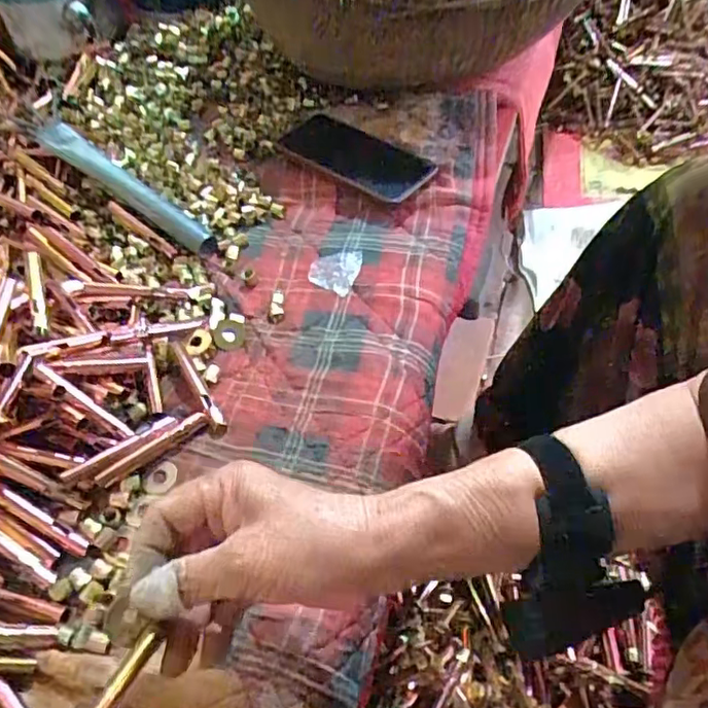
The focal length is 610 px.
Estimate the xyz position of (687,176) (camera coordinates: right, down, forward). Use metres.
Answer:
(0.221, -0.117, 0.406)

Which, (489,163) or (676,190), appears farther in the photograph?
(489,163)

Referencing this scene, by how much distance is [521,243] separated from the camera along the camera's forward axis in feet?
4.125

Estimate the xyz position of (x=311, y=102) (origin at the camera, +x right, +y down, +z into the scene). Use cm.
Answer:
(-4.7, -27.9, 68.1)

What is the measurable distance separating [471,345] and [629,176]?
26.44 inches

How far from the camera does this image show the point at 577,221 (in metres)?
1.237

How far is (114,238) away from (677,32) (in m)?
1.706

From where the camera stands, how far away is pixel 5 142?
2.036 ft

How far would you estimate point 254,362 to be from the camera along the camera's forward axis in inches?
19.09

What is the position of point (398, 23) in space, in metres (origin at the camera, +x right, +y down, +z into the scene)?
(0.041, -0.300, 0.557)

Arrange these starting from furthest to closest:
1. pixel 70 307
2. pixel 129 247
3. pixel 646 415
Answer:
pixel 129 247, pixel 70 307, pixel 646 415

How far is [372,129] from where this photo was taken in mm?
646

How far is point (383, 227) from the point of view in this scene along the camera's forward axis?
22.45 inches

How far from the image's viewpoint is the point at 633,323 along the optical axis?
1.481 ft

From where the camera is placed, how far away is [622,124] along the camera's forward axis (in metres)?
1.539

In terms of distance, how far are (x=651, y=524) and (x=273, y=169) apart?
0.460 meters

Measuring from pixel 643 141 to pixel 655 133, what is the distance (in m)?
0.033

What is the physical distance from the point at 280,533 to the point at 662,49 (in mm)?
1771

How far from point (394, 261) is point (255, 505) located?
0.301 m

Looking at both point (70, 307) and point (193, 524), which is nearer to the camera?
point (193, 524)

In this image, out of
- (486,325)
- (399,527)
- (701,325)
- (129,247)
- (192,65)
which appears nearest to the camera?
(399,527)

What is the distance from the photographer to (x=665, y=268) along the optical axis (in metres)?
0.418

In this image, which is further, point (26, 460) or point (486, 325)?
point (486, 325)
